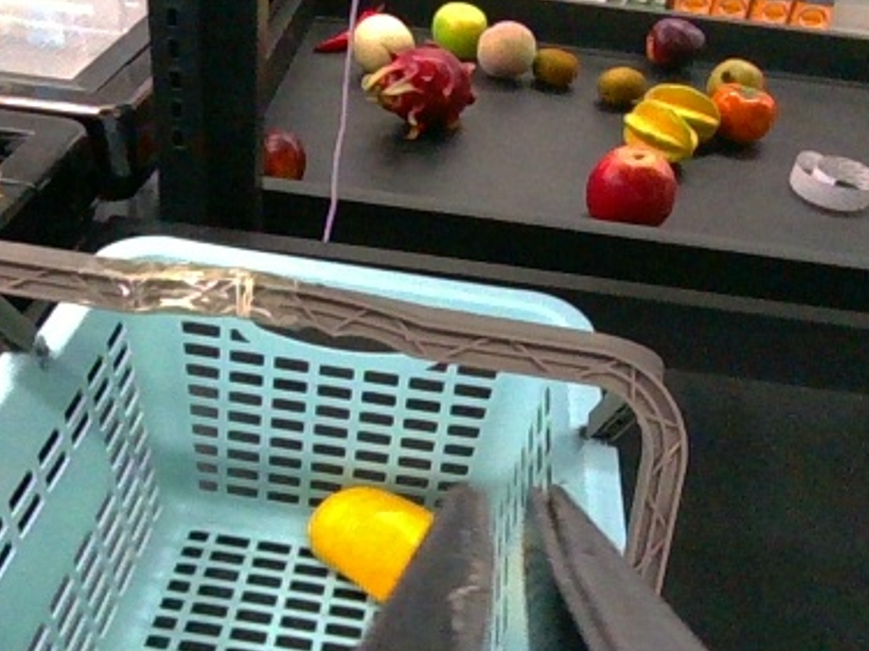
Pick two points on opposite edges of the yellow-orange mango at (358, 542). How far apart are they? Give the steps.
Physical size ≈ 6.0 cm
Edges: (339, 575), (389, 491)
Apparent size = √((389 − 339)² + (575 − 491)²) = 98 px
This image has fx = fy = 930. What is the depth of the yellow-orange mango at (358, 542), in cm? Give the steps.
Depth = focal length × physical size / apparent size = 930 × 6.0 / 98 = 56.9 cm
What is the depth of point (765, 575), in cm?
64.0
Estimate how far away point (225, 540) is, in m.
0.610
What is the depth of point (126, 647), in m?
0.535
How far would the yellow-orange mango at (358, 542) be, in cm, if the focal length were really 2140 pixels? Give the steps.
Depth = focal length × physical size / apparent size = 2140 × 6.0 / 98 = 131.0 cm
